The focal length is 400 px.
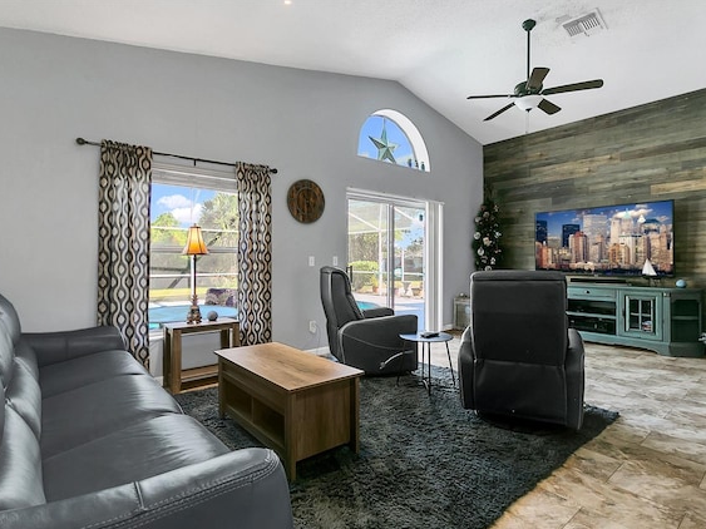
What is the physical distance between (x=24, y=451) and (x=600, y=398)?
12.4ft

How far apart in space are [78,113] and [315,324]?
9.78ft

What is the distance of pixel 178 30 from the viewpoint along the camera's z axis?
3.33 meters

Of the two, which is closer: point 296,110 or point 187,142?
point 187,142

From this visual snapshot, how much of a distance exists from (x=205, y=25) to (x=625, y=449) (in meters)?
4.30

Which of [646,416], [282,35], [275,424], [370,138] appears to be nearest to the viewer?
[275,424]

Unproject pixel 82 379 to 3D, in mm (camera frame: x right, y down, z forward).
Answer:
(-1554, 659, 2308)

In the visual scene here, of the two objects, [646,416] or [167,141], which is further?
[167,141]

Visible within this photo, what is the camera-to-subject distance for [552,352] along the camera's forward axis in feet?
8.18

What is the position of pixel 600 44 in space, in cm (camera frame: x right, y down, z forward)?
(265, -236, 428)

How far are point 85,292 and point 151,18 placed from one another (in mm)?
2233

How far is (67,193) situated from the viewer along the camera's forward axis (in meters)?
3.24

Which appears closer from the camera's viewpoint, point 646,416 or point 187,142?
point 646,416

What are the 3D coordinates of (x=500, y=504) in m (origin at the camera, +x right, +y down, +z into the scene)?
(0.69, 1.12, 1.87)

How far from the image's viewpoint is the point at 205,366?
3.94 m

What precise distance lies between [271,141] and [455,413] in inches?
128

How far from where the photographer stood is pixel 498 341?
8.54ft

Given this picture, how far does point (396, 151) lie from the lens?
5794mm

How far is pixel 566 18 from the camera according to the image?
3909 millimetres

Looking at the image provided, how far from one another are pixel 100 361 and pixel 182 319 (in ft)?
4.69

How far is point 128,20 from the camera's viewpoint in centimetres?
309

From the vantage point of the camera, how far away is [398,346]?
382cm

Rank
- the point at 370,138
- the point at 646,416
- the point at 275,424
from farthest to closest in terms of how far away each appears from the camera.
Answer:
1. the point at 370,138
2. the point at 646,416
3. the point at 275,424
